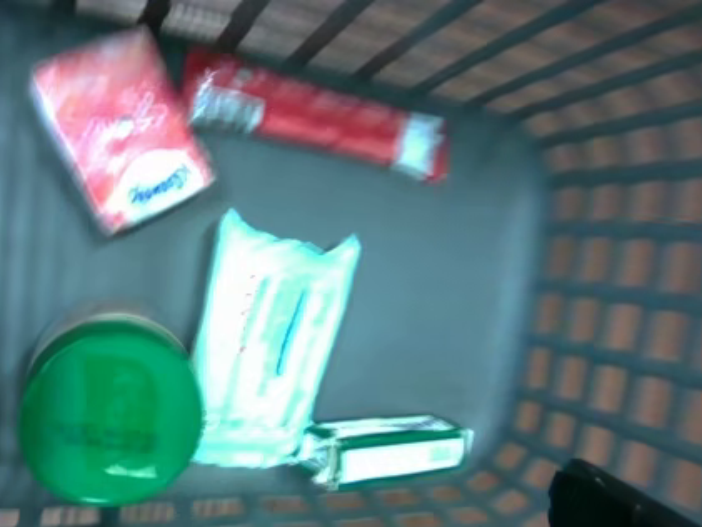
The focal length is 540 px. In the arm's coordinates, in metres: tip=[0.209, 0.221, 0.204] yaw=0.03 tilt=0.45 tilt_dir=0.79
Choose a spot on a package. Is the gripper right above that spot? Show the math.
Package: at (279, 289)
Spot straight below the gripper: (174, 352)
Offset right in the image: about 0.060 m
Offset up in the image: about 0.014 m
Image right, in the arm's axes = (cos(yaw), sin(yaw)) = (cos(0.03), sin(0.03)) = (1.000, 0.030)
Image up, in the arm's axes = (-sin(yaw), cos(yaw)) = (-0.030, 1.000)
Move = offset right * image right + offset up * image up = 0.060 * (1.000, 0.030) + 0.014 * (-0.030, 1.000) = (0.060, 0.016) m
Target = tip + move = (0.209, 0.221) + (0.060, 0.016) = (0.269, 0.237) m
Distance to move = sqrt(0.060^2 + 0.016^2) = 0.062 m
Lined up (within 0.02 m)? 0.062 >= 0.02, so no
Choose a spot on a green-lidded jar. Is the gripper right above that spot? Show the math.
Green-lidded jar: at (112, 401)
Spot straight below the gripper: (174, 352)
Offset right in the image: about -0.021 m
Offset up in the image: about -0.015 m
Image right, in the arm's axes = (cos(yaw), sin(yaw)) = (cos(0.03), sin(0.03)) = (1.000, 0.030)
Image up, in the arm's axes = (-sin(yaw), cos(yaw)) = (-0.030, 1.000)
Move = offset right * image right + offset up * image up = -0.021 * (1.000, 0.030) + (-0.015) * (-0.030, 1.000) = (-0.021, -0.016) m
Target = tip + move = (0.209, 0.221) + (-0.021, -0.016) = (0.188, 0.205) m
Distance to move = sqrt((-0.021)^2 + (-0.016)^2) = 0.026 m
Lined up (within 0.02 m)? 0.026 >= 0.02, so no
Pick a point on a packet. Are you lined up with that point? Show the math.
Packet: at (242, 99)
Spot straight below the gripper: (174, 352)
Offset right in the image: about 0.046 m
Offset up in the image: about 0.106 m
Image right, in the arm's axes = (cos(yaw), sin(yaw)) = (cos(0.03), sin(0.03)) = (1.000, 0.030)
Image up, in the arm's axes = (-sin(yaw), cos(yaw)) = (-0.030, 1.000)
Move = offset right * image right + offset up * image up = 0.046 * (1.000, 0.030) + 0.106 * (-0.030, 1.000) = (0.043, 0.107) m
Target = tip + move = (0.209, 0.221) + (0.043, 0.107) = (0.252, 0.328) m
Distance to move = sqrt(0.043^2 + 0.107^2) = 0.115 m
Lined up (within 0.02 m)? 0.115 >= 0.02, so no
